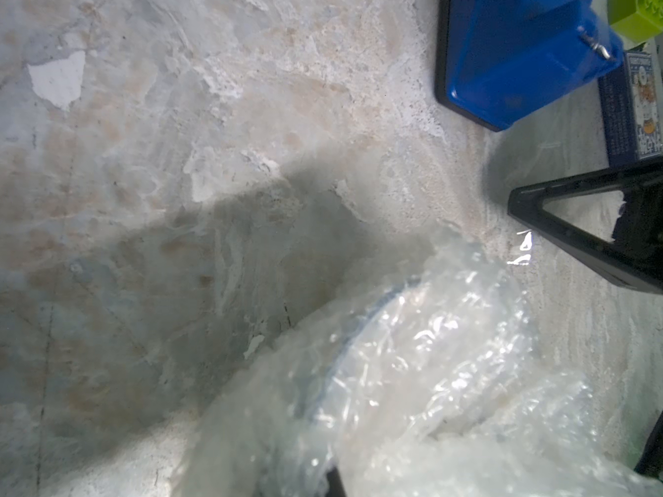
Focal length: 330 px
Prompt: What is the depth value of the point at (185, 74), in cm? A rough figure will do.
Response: Roughly 13 centimetres.

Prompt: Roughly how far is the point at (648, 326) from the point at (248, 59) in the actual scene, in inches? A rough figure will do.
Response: roughly 18 inches

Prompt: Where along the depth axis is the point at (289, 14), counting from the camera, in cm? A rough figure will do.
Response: Looks like 16 centimetres.

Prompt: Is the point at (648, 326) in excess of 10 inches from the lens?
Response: yes

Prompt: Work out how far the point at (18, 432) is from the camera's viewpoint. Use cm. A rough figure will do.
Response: About 9 centimetres from the camera.

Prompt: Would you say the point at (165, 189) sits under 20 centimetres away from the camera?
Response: yes

